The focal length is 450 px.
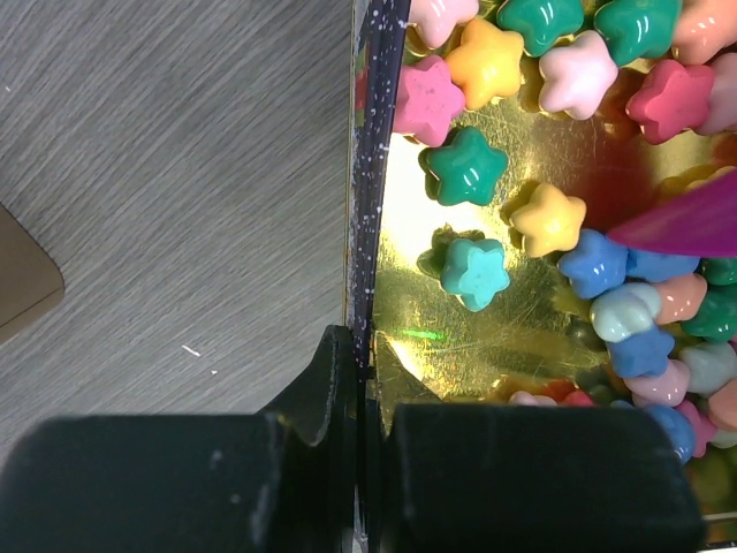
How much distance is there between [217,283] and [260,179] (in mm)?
61

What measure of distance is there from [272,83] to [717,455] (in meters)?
0.237

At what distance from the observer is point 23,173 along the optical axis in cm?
21.3

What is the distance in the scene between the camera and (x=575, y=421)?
33 mm

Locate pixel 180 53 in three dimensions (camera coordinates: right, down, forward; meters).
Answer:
(-0.078, -0.092, 0.183)

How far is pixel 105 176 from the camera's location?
210 mm

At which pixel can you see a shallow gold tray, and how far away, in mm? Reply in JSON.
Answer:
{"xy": [438, 304], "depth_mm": 169}

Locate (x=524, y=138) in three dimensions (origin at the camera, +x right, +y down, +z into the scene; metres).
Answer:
(0.051, -0.046, 0.148)

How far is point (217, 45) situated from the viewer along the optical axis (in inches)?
7.12

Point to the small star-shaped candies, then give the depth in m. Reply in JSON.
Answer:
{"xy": [466, 165], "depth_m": 0.141}

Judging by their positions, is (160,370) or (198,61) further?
(160,370)

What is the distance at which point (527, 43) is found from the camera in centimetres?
13.3

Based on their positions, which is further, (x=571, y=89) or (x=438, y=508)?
(x=571, y=89)

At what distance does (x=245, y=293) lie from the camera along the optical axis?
23.1cm

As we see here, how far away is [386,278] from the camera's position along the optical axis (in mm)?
164

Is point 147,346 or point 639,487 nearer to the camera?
point 639,487

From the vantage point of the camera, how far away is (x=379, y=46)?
7.8cm

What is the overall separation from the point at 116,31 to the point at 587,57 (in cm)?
17.8

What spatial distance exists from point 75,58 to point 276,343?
0.158 meters
